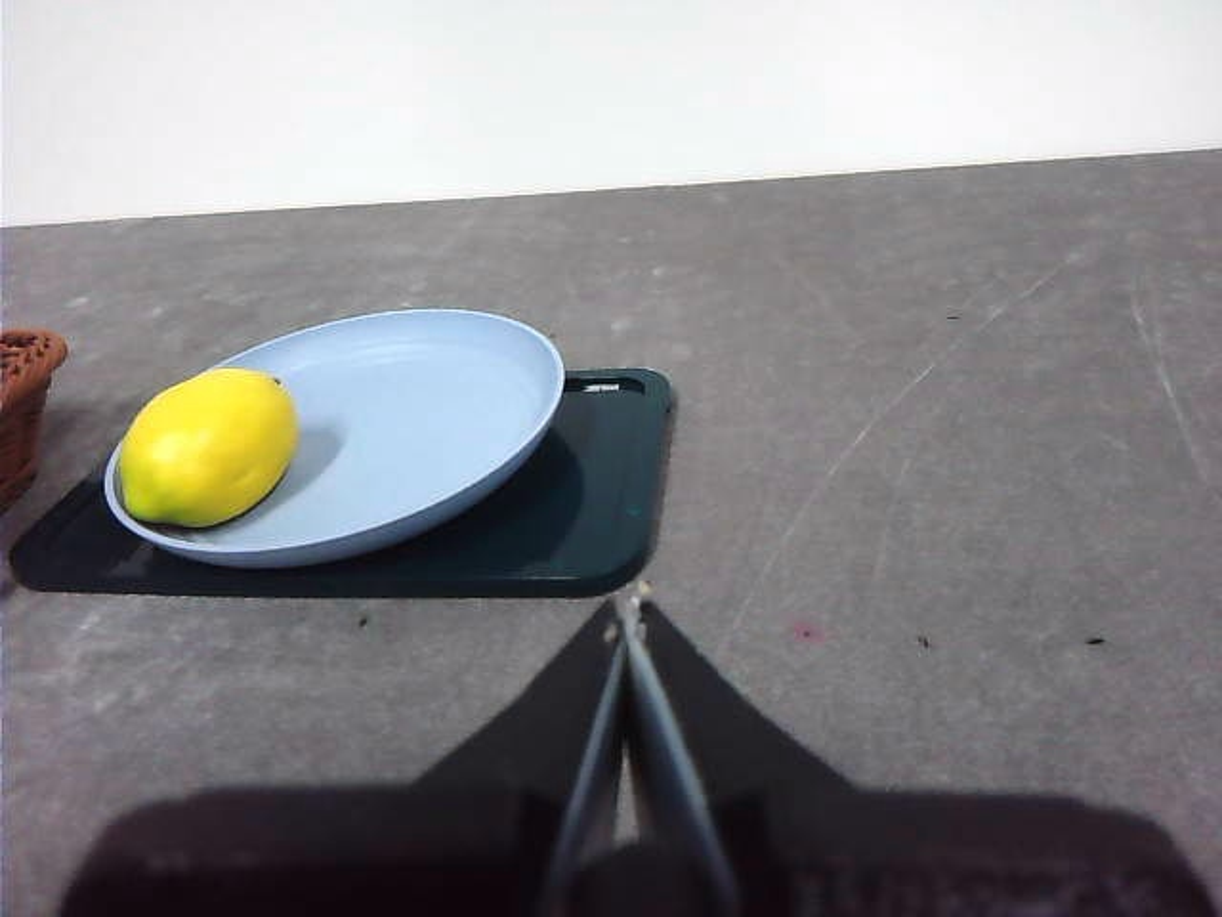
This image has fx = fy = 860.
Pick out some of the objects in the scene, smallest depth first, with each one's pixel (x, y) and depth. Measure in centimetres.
- yellow lemon: [210, 446]; 33.8 cm
- black cutting board: [579, 516]; 34.8 cm
- brown wicker basket: [29, 358]; 39.1 cm
- light blue plate: [407, 419]; 41.7 cm

